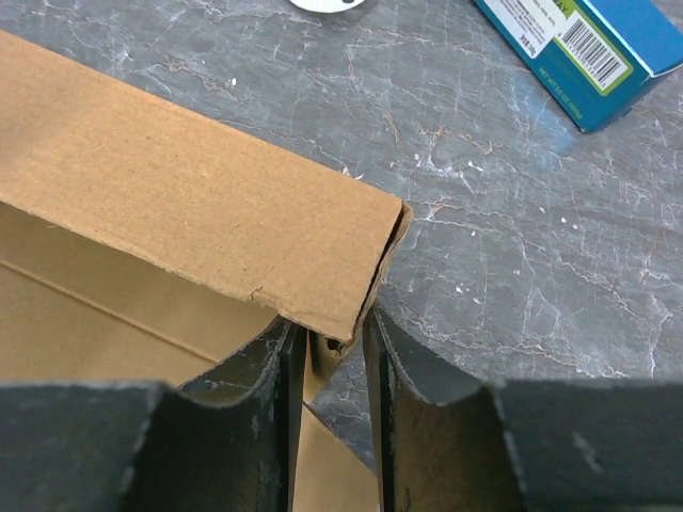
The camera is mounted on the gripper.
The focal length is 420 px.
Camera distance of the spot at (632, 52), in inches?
8.3 inches
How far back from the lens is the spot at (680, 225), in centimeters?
24.1 centimeters
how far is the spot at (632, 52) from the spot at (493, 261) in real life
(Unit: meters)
0.127 meters
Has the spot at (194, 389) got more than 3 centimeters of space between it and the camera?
yes
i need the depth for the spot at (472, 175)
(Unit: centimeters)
23.5 centimeters
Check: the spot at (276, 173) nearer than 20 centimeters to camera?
yes
